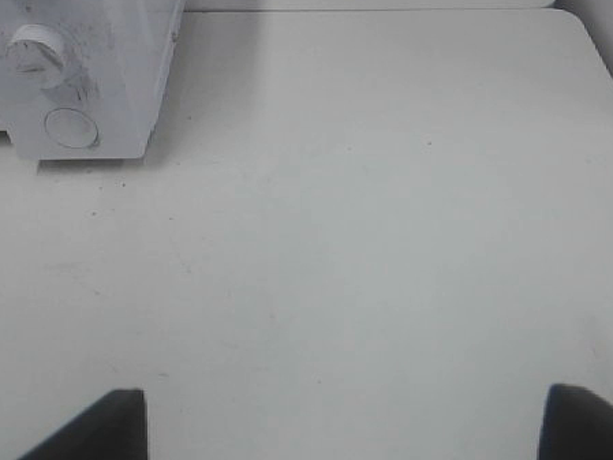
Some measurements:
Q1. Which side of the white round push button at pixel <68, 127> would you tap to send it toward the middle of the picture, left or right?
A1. left

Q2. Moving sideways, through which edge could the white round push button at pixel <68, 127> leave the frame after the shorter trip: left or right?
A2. left

